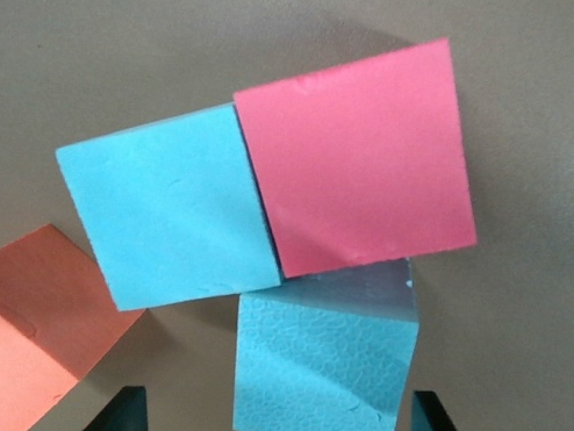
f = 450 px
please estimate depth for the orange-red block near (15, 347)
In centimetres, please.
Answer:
17.3 cm
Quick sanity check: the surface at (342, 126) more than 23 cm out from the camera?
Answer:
No
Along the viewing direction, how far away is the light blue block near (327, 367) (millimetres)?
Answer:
151 mm
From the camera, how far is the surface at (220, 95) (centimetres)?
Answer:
19.0 cm
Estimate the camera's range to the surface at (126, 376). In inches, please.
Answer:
9.6 in
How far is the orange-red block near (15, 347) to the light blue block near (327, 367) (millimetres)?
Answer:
119 mm
